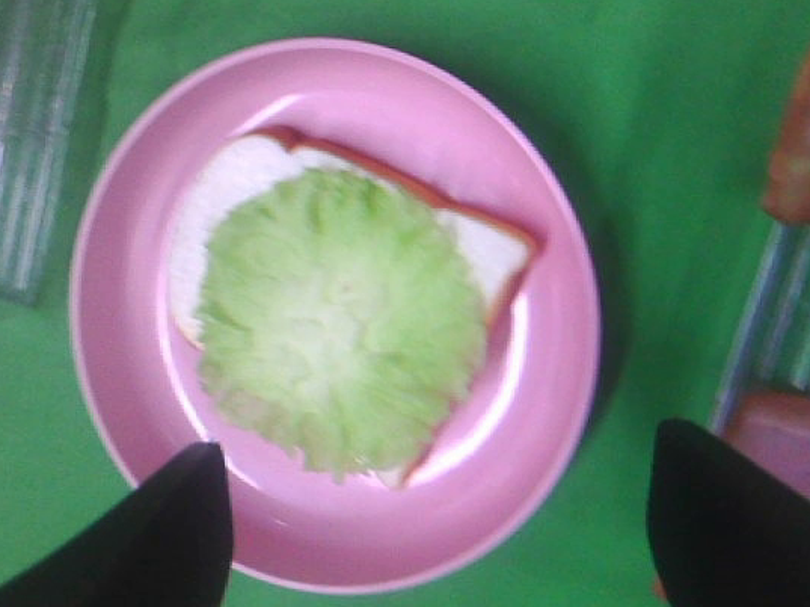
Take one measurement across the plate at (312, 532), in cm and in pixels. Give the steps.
Physical size: about 20.3 cm
Edge pixels: (121, 142), (553, 486)
Apparent size = sqrt((553 - 121)^2 + (486 - 142)^2) = 552 px
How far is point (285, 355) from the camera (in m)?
0.284
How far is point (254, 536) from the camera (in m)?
0.307
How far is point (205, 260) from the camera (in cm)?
29.1
